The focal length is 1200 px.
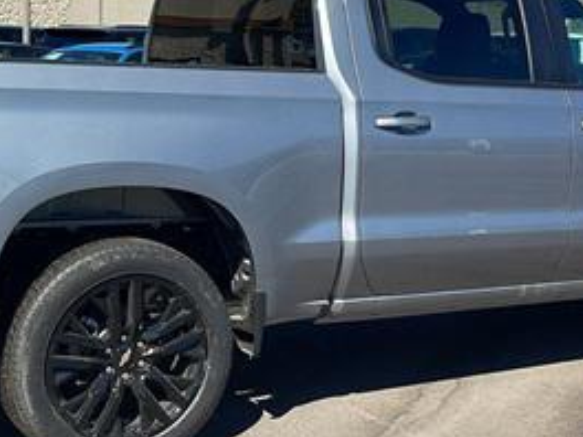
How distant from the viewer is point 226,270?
4989mm

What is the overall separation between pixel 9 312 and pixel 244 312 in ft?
2.98

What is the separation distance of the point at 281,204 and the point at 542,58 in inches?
59.7

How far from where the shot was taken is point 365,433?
194 inches

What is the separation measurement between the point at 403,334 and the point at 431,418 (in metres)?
1.53

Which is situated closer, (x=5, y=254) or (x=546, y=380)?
(x=5, y=254)

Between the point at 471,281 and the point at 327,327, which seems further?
the point at 327,327

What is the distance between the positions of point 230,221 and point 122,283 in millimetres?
496

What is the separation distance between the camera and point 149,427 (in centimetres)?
451

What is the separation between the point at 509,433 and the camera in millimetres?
4930

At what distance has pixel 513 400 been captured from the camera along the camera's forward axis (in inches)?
212

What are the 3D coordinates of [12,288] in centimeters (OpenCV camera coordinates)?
(-105, 26, 449)

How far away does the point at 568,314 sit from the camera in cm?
714

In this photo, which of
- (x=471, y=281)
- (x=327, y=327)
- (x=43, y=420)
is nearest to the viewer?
(x=43, y=420)

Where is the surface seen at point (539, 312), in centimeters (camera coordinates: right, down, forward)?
(150, 57, 719)

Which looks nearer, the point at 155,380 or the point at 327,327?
the point at 155,380

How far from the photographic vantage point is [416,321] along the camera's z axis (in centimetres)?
698

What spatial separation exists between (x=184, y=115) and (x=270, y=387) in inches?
67.5

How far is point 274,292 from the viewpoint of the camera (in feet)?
15.4

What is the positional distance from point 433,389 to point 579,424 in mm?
758

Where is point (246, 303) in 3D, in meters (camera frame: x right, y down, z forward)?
(-0.18, 0.34, 4.74)

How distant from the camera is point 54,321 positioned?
424 cm

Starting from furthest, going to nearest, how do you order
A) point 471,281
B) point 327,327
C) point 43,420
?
point 327,327
point 471,281
point 43,420
